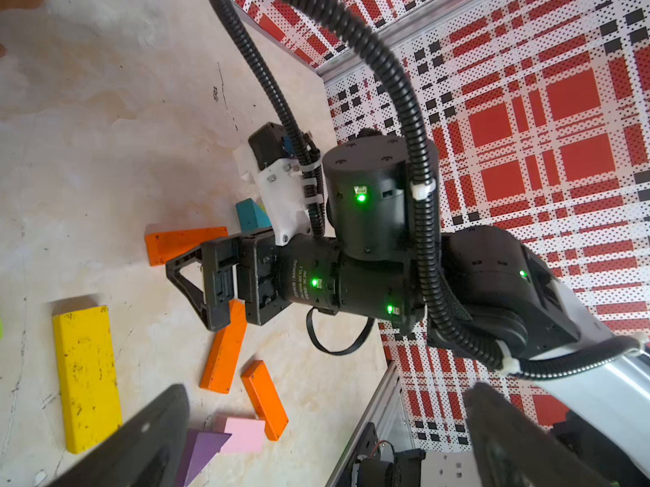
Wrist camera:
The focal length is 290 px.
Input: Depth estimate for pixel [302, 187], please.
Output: It's 22.9 cm away.
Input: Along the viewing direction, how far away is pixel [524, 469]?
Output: 6.9 cm, roughly.
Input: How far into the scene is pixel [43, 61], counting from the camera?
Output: Depth: 22.4 cm.
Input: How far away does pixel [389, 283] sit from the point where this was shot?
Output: Around 18.5 cm.
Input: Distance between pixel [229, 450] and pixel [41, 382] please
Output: The distance is about 17.6 cm.
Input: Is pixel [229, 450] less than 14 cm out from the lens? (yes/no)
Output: No
